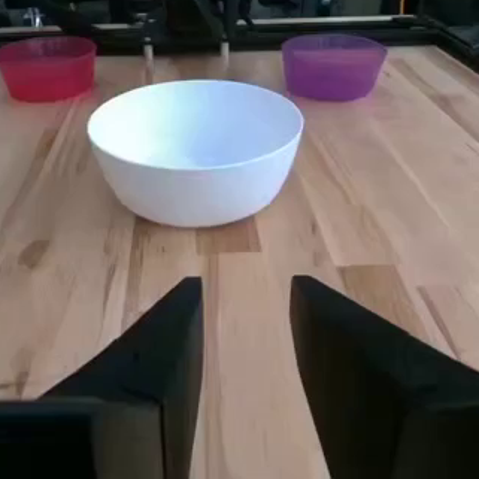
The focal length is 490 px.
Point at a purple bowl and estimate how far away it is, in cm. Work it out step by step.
Position in the image: (333, 61)
Opposite edges: (284, 67), (381, 67)
Size in pixels = 381 - 284 = 97 px
Physical size ≈ 10.5 cm
Distance = focal length × physical size / size in pixels = 490 × 10.5 / 97 = 53.0 cm
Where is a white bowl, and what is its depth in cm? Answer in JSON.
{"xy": [196, 138], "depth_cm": 43.0}
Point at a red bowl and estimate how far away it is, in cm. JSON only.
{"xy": [47, 66], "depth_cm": 53.5}
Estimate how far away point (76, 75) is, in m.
0.556
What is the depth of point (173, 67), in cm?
65.0
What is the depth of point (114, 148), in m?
0.387
